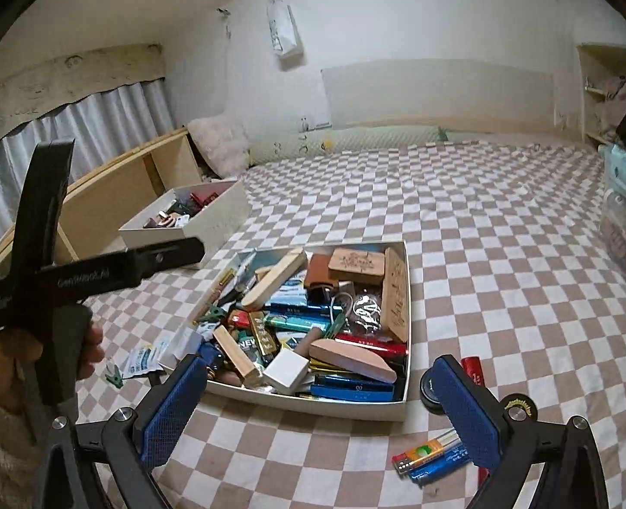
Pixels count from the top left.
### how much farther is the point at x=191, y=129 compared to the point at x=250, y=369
72.9cm

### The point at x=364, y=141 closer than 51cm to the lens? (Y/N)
N

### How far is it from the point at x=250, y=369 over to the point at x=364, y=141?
105.0cm

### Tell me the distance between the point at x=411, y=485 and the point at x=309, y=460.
10.1cm

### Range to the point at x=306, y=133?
116.5cm

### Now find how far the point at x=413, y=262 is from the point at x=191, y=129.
105.5cm

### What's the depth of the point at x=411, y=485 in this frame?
15.5cm

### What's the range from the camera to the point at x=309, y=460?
20.1cm

